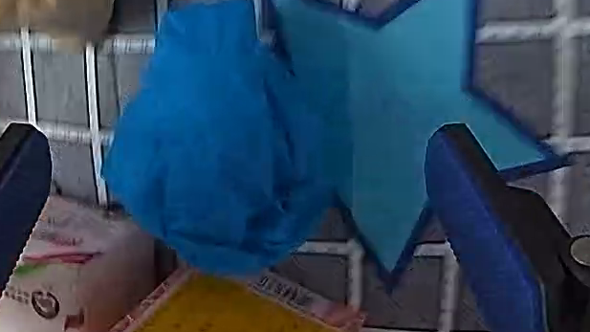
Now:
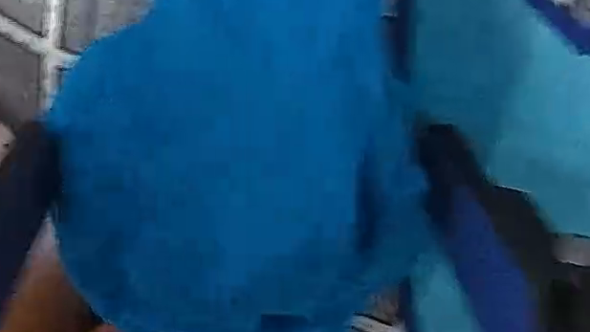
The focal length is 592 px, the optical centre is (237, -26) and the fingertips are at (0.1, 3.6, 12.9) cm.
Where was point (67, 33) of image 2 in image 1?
[102, 119]
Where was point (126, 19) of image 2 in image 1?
[136, 93]
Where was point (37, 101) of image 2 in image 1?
[92, 176]
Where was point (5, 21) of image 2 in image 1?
[61, 127]
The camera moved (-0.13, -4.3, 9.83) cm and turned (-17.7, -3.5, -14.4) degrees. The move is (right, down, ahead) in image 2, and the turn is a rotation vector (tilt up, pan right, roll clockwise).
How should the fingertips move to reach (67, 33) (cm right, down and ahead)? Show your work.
Same point in image 1: (102, 119)
Lens distortion: small
Corrected for the turn = (102, 119) rotated by (17.7, 3.5, 14.4) degrees = (133, -98)
Disparity in y = -98 − 33 = -131 px
Pixels from centre = -98 − (-26) = -72 px
Depth = (focal length × move down − pixels from centre × move ahead) ÷ disparity = (592 × (-4.3) − (-72) × 9.83) ÷ (-131) = (-2545.6 − (-707.76)) ÷ (-131) = -1837.84 ÷ (-131) = 14.0 cm
Right of the camera ≈ -4.2 cm
Down from the camera ≈ 1.4 cm
Offset = (right, down, depth) − fingertips = (-4.2, 1.4, 14.0) − (0.1, 3.6, 12.9) = (-4.3, -2.2, 1.1) cm
Between the fingers? no
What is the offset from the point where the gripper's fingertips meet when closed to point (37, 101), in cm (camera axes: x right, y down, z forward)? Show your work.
Same point in image 1: (92, 176)
Lens distortion: noticeable, but triangulation still works here
Corrected for the turn = (92, 176) rotated by (17.7, 3.5, 14.4) degrees = (115, -49)
Disparity in y = -49 − 101 = -150 px
Pixels from centre = -49 − (-26) = -23 px
Depth = (focal length × move down − pixels from centre × move ahead) ÷ disparity = (592 × (-4.3) − (-23) × 9.83) ÷ (-150) = (-2545.6 − (-226.09)) ÷ (-150) = -2319.51 ÷ (-150) = 15.5 cm
Right of the camera ≈ -5.6 cm
Down from the camera ≈ 3.5 cm
Offset = (right, down, depth) − fingertips = (-5.6, 3.5, 15.5) − (0.1, 3.6, 12.9) = (-5.7, -0.1, 2.6) cm
Between the fingers? no
